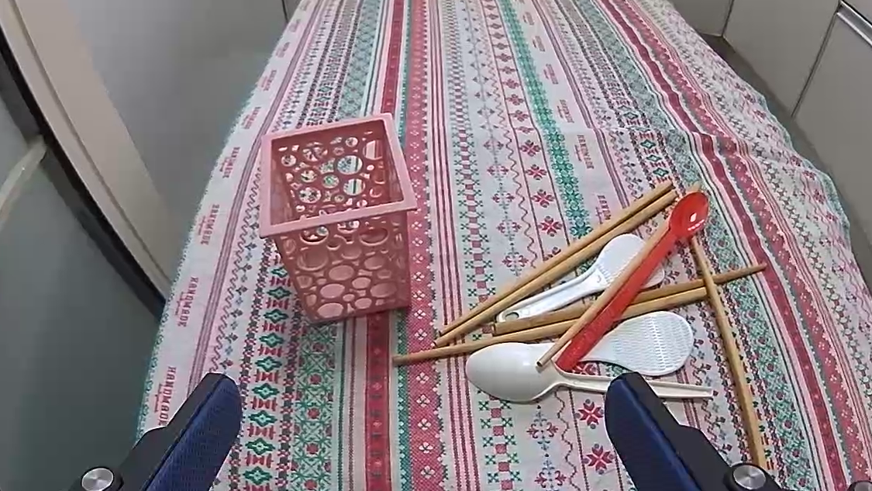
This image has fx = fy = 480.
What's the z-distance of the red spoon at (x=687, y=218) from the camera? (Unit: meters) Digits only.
0.326

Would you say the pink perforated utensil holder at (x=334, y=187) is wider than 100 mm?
No

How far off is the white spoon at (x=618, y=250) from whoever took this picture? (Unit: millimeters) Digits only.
325

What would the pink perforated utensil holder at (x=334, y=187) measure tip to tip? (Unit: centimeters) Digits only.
11.8

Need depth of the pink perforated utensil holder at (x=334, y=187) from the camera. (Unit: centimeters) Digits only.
29.9

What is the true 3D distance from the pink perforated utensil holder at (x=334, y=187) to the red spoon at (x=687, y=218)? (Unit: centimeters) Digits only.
26.1

